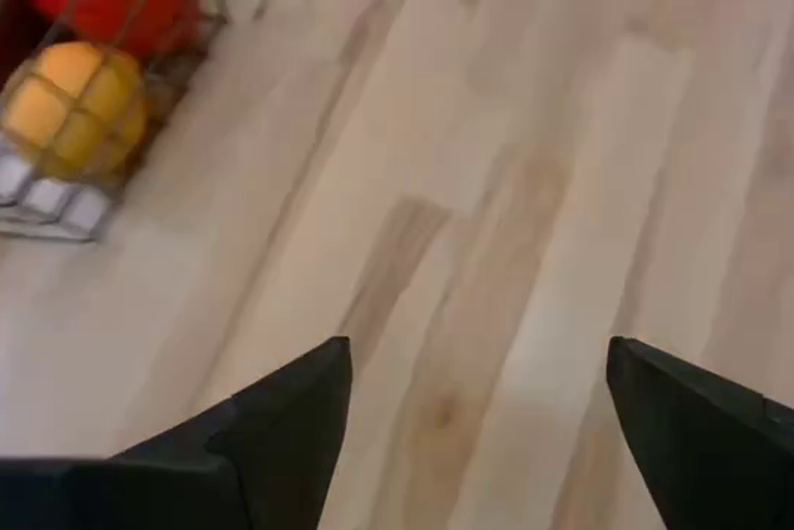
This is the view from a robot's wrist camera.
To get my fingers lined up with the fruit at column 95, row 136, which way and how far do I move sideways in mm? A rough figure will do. Laterally, the fruit at column 95, row 136 lies away from the gripper tips by 184mm to the left.
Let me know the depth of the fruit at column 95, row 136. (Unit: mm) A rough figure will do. The z-distance from the camera to the fruit at column 95, row 136 is 242mm.
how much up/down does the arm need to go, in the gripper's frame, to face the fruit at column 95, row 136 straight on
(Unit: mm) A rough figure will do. According to the wrist camera, the fruit at column 95, row 136 sits relative to the claw's center line at 38mm up.
